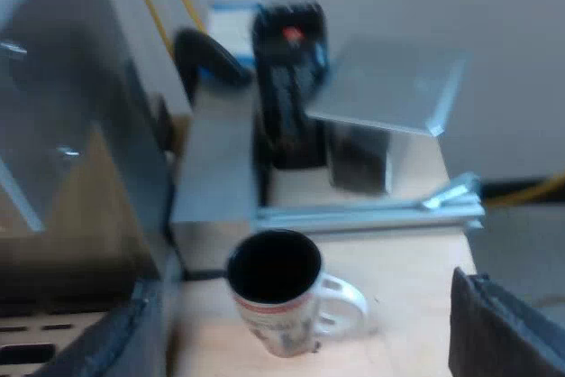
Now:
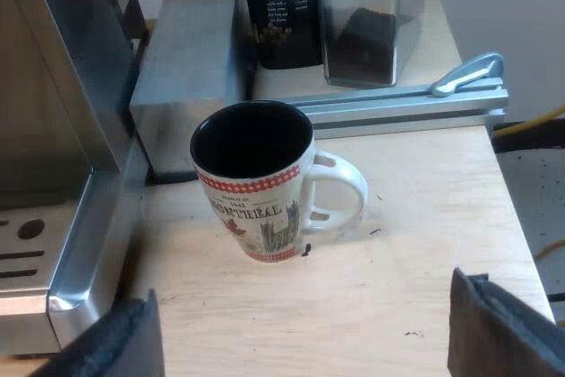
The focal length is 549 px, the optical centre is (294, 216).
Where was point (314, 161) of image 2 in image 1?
[324, 285]
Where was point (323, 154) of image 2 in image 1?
[331, 279]
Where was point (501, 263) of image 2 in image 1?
hidden
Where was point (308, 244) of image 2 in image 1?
[317, 342]
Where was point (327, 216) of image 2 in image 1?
[333, 321]
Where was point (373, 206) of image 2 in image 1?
[371, 310]
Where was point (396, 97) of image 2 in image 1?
[390, 210]
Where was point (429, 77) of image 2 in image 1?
[418, 184]
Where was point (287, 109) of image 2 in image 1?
[302, 238]
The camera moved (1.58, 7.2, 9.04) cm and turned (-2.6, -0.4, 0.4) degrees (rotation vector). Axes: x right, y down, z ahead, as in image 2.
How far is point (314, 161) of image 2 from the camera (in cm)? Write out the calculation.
Match in image 1: (324, 285)
Lens distortion: small
With the camera's turn undone = (324, 285) rotated by (2.6, 0.4, -0.4) degrees = (328, 260)
Parallax in y = 260 - 161 = 99 px
Pixels from centre = 260 - 216 = 44 px
Depth = (focal length * move down - pixels from centre * move ahead) / parallax = (549 * 7.2 - 44 * 9.04) / 99 = (3952.8 - 397.76) / 99 = 3555.04 / 99 = 35.9 cm
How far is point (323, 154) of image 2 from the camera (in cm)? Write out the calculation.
Match in image 1: (331, 279)
Lens distortion: small
With the camera's turn undone = (331, 279) rotated by (2.6, 0.4, -0.4) degrees = (335, 254)
Parallax in y = 254 - 154 = 100 px
Pixels from centre = 254 - 216 = 38 px
Depth = (focal length * move down - pixels from centre * move ahead) / parallax = (549 * 7.2 - 38 * 9.04) / 100 = (3952.8 - 343.52) / 100 = 3609.28 / 100 = 36.1 cm
